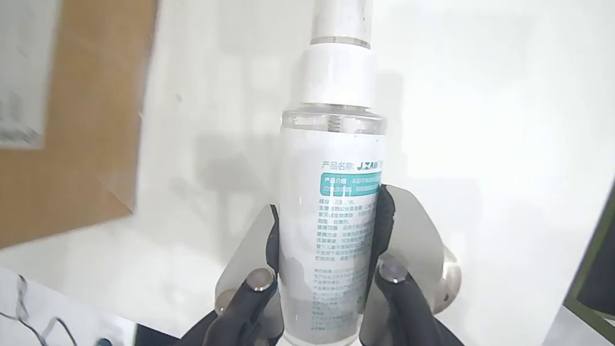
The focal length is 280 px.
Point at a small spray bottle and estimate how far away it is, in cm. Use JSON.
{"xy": [330, 139], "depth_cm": 9.3}
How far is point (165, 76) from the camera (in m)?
0.194
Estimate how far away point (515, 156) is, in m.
0.169
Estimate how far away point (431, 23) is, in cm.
16.3
